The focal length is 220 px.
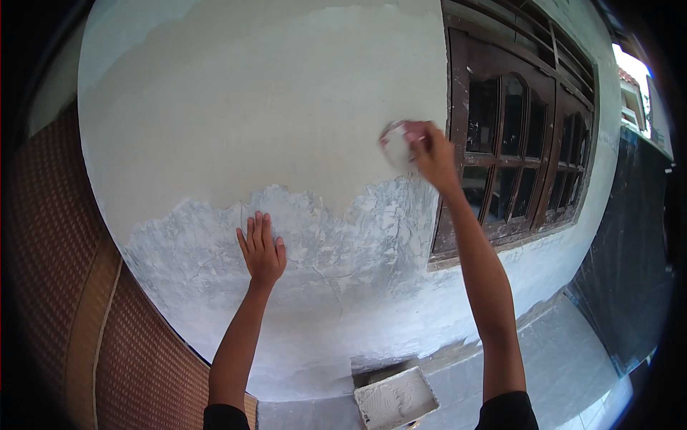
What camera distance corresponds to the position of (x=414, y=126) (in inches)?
13.87

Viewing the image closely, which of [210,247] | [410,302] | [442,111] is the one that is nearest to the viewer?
[442,111]

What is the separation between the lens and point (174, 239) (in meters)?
0.41

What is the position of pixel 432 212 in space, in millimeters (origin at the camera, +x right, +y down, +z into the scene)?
(211, -20, 487)

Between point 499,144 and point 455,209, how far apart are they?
334 millimetres

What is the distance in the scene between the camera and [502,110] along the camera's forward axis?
1.355 feet

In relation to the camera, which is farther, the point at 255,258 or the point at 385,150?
the point at 255,258

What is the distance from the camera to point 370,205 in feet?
1.49

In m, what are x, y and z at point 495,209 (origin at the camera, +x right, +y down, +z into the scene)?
(2.378, -0.162, 2.827)

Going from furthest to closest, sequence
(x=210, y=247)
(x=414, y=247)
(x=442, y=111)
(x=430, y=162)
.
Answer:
(x=414, y=247) → (x=210, y=247) → (x=442, y=111) → (x=430, y=162)

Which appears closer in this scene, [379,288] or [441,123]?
[441,123]

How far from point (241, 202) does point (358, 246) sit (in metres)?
0.28

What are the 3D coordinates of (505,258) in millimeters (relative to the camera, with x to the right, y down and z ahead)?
(609, 141, 648)

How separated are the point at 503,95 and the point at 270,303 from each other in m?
0.85

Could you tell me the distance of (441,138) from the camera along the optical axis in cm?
33.5

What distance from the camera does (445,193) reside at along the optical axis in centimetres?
33.3

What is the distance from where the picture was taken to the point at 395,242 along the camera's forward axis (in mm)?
515

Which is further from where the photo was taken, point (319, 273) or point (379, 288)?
point (379, 288)

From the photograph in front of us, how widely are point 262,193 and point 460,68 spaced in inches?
20.16

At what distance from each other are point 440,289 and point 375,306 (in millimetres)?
223

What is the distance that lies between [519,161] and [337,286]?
2.172ft

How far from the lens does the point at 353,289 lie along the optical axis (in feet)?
1.88

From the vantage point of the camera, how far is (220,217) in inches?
16.19
